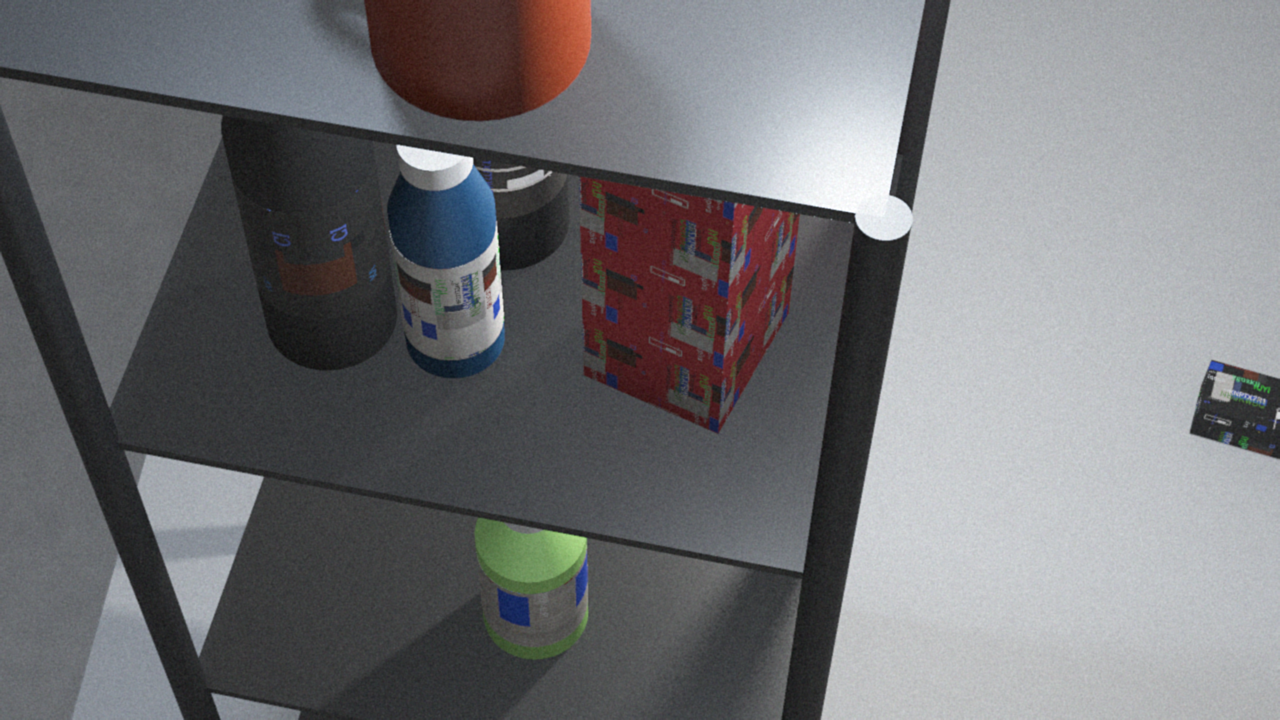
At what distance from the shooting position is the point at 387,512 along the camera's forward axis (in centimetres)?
122.9

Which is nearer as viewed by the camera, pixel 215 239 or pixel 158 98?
pixel 158 98

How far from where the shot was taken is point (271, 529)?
1.223 metres

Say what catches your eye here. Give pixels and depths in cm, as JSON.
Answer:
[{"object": "bottle", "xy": [531, 587], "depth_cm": 111.1}]

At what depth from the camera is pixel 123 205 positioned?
2.674m

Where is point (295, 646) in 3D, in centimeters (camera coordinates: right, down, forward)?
(-18.7, 15.6, 118.2)

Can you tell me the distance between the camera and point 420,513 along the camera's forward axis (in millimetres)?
1229

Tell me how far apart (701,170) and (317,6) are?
0.504 ft

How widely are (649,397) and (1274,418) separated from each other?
71.5 cm

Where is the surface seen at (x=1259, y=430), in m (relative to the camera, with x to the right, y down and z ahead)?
(0.437, 0.050, 1.534)

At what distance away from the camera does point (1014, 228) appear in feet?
5.473

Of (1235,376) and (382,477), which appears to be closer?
(382,477)

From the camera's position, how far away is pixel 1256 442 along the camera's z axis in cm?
154.6

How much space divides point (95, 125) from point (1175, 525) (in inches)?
65.79

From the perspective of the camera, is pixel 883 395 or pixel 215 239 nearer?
pixel 215 239

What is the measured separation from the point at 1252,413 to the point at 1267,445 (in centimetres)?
2.9

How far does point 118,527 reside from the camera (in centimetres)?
100.9

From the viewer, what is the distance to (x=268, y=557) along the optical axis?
1213 mm
